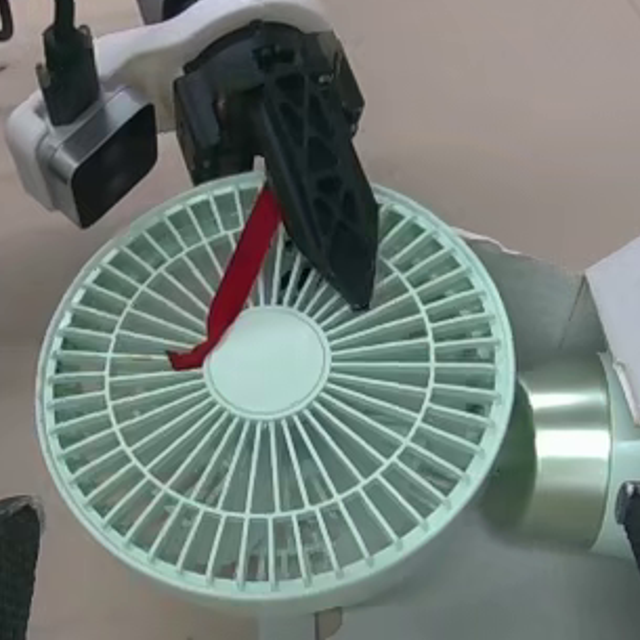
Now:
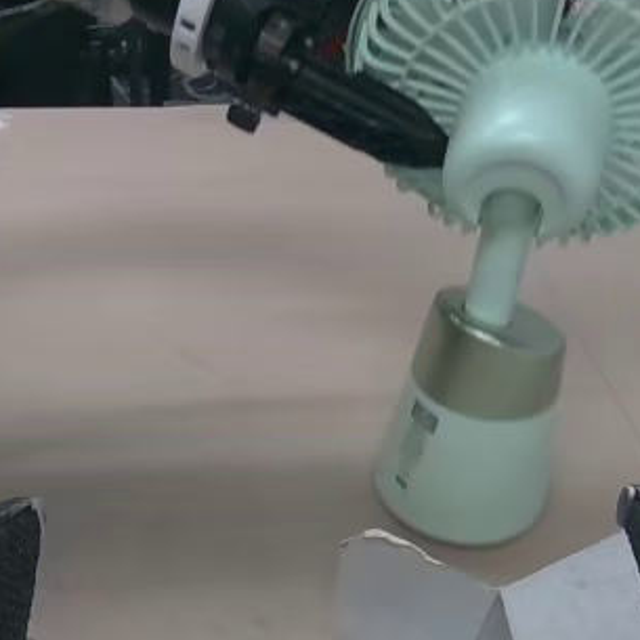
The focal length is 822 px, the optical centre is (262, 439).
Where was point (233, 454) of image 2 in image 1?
hidden
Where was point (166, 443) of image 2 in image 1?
hidden
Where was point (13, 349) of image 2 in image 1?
hidden
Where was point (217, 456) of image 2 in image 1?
hidden
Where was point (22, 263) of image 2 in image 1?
hidden
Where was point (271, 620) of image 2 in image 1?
hidden
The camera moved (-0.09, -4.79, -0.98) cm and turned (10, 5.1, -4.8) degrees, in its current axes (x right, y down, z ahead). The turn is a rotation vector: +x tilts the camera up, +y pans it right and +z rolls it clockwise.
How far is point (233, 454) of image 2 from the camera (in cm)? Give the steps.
In image 1: hidden, so can't triangulate
Depth by eye ≈ 39.7 cm
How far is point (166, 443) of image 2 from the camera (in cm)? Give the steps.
In image 1: hidden, so can't triangulate
Depth by eye ≈ 40.0 cm
